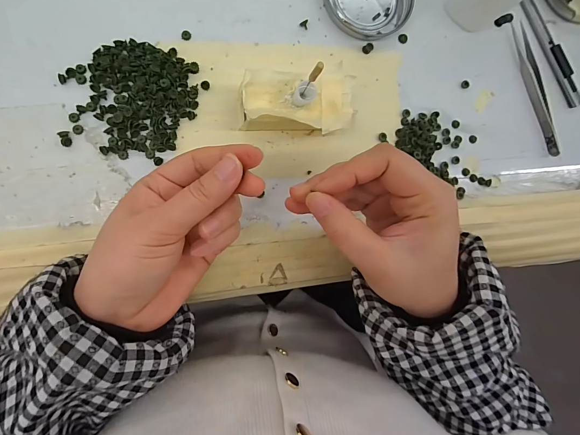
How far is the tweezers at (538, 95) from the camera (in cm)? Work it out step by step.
Edge pixels: (514, 19), (555, 156)
Physical span parallel to the image plane ≈ 13.3 cm
Span in pixels = √((555 - 514)² + (156 - 19)²) = 143 px
Focal length ≈ 310 px
Distance from the camera = focal length · physical span / span in pixels = 310 · 13.3 / 143 = 28.8 cm
